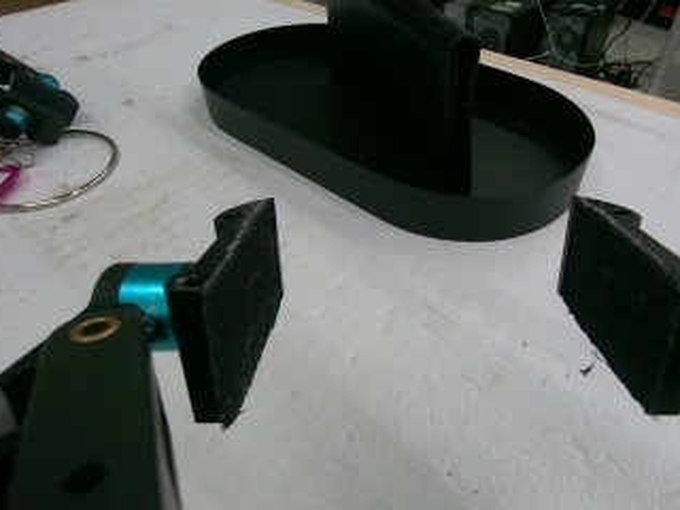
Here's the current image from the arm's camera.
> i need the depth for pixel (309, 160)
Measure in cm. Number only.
27.6
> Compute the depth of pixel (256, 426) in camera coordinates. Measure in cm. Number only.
17.6
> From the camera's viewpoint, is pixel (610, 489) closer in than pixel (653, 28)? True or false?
True.
